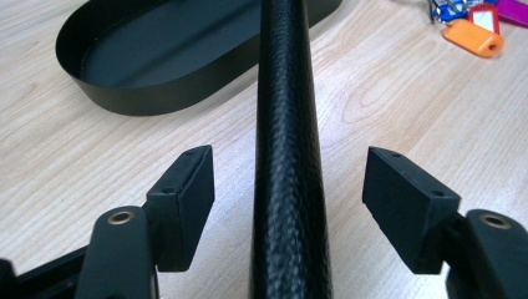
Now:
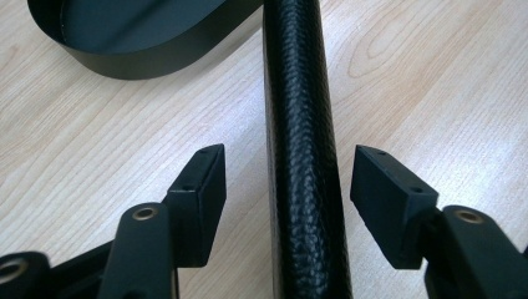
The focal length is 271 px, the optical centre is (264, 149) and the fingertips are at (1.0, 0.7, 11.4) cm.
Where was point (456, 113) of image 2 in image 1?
[450, 160]
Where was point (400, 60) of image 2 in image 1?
[392, 109]
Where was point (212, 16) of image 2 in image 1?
[217, 62]
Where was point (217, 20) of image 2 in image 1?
[221, 67]
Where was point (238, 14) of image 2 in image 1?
[241, 64]
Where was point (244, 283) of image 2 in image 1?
out of view
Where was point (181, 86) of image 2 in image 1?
[181, 123]
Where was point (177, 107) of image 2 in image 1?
[174, 142]
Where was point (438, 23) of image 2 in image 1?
[426, 80]
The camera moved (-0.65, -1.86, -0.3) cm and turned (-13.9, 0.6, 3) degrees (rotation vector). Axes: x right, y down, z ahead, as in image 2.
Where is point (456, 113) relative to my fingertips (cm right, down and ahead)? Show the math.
Match in image 1: (450, 160)
Lens distortion: small
Without the rotation = (450, 160) rotated by (13.9, -0.6, -3) degrees = (449, 84)
Shift in y = 84 − 113 = -29 px
Pixels from centre = 84 − 149 = -65 px
Depth = (focal length × move down − pixels from centre × move ahead) / shift = (271 × (-1.86) − (-65) × (-0.3)) / (-29) = (-504.06 − 19.5) / (-29) = -523.56 / (-29) = 18.1 cm
Right of the camera ≈ 13.0 cm
Down from the camera ≈ -2.4 cm
Offset = (right, down, depth) − fingertips = (13.0, -2.4, 18.1) − (1.0, 0.7, 11.4) = (12.0, -3.1, 6.7) cm
Would the fingertips close on that exact spot? no
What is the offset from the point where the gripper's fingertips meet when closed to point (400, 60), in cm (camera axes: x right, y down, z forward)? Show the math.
Match in image 1: (392, 109)
Lens distortion: small
Without the rotation = (392, 109) rotated by (13.9, -0.6, -3) degrees = (393, 31)
Shift in y = 31 − 60 = -29 px
Pixels from centre = 31 − 149 = -118 px
Depth = (focal length × move down − pixels from centre × move ahead) / shift = (271 × (-1.86) − (-118) × (-0.3)) / (-29) = (-504.06 − 35.4) / (-29) = -539.46 / (-29) = 18.6 cm
Right of the camera = (x − centre x) × depth / focal length = (400 − 264) × 18.6 / 271 = 9.3 cm
Down from the camera = (y − centre y) × depth / focal length = (60 − 149) × 18.6 / 271 = -6.1 cm
Offset = (right, down, depth) − fingertips = (9.3, -6.1, 18.6) − (1.0, 0.7, 11.4) = (8.3, -6.8, 7.2) cm
Would the fingertips close on that exact spot? no
